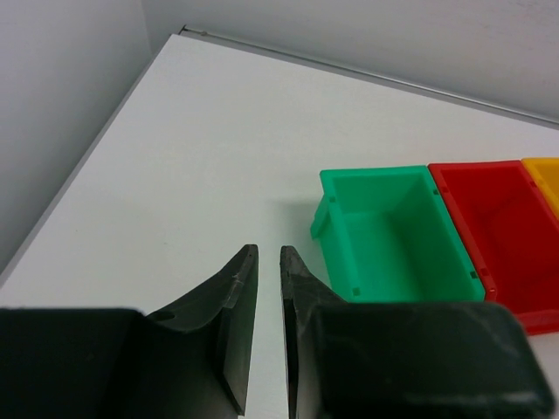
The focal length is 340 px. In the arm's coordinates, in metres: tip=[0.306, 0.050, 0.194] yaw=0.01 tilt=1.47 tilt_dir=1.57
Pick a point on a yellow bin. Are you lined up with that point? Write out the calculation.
Yellow bin: pixel (544, 169)
Going straight down, the gripper lands at: (248, 348)
Offset right in the picture ≈ 0.329 m
Offset up in the picture ≈ 0.189 m
Picture right, in the arm's axes = (cos(yaw), sin(yaw)) = (cos(0.01), sin(0.01)) = (1.000, 0.010)
Picture up, in the arm's axes = (-sin(yaw), cos(yaw)) = (-0.010, 1.000)
Move = offset right × picture right + offset up × picture up = 0.329 × (1.000, 0.010) + 0.189 × (-0.010, 1.000) = (0.327, 0.192) m
Target = tip + move = (0.306, 0.050) + (0.327, 0.192) = (0.633, 0.242) m
Distance to move = √(0.327² + 0.192²) = 0.379 m
Lined up (within 0.02 m)? 0.379 ≥ 0.02, so no
